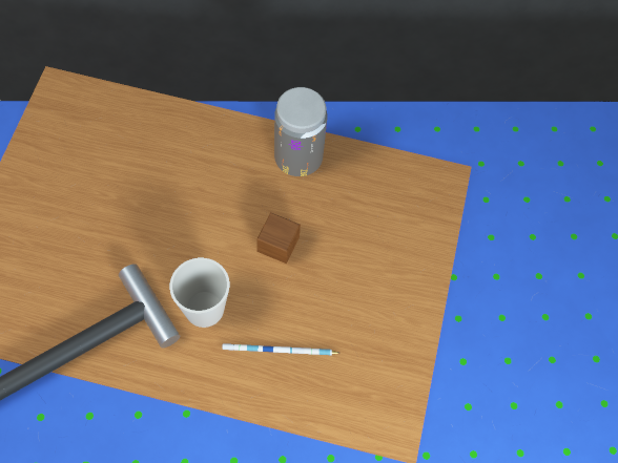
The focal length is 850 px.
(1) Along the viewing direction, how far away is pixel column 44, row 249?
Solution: About 1099 mm.
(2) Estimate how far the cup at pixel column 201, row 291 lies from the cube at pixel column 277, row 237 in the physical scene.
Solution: About 118 mm.
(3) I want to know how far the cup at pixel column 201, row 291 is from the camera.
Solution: About 1076 mm.
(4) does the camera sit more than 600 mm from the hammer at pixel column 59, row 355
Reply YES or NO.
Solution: YES.
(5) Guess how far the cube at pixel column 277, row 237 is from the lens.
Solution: About 1073 mm.
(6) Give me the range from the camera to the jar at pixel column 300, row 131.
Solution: About 1054 mm.
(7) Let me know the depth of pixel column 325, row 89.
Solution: About 1657 mm.
